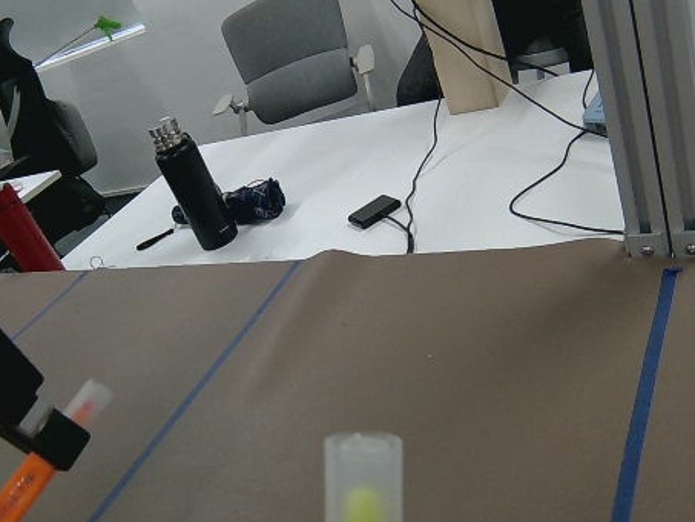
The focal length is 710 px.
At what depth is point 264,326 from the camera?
2.412 ft

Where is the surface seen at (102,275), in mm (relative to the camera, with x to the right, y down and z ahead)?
(-358, 21, 1011)

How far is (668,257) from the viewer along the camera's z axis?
1.944 feet

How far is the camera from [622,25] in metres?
0.504

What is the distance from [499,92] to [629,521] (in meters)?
0.983

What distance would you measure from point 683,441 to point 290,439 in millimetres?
286

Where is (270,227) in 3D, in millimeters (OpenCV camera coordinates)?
(-131, -56, 1202)

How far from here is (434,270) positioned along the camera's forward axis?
70.8 cm

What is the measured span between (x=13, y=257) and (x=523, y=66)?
3.291 feet

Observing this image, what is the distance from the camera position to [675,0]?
483 mm

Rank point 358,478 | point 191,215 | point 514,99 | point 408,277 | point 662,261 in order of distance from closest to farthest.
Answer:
point 358,478 → point 662,261 → point 408,277 → point 191,215 → point 514,99

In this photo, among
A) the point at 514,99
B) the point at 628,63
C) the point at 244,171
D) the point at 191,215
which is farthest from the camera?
the point at 244,171

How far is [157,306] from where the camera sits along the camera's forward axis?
86.7 cm

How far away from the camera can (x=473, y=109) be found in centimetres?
130.1

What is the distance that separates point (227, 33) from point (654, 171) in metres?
2.314

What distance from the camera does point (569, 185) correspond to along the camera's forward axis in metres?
0.970

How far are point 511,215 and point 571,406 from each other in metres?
0.486

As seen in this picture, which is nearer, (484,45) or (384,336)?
(384,336)

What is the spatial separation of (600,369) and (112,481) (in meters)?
0.416

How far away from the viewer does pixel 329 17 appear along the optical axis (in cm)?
258.8

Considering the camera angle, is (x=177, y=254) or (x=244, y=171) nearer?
(x=177, y=254)

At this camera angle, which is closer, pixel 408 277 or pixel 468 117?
pixel 408 277

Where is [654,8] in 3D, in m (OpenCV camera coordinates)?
(0.204, -0.168, 0.490)
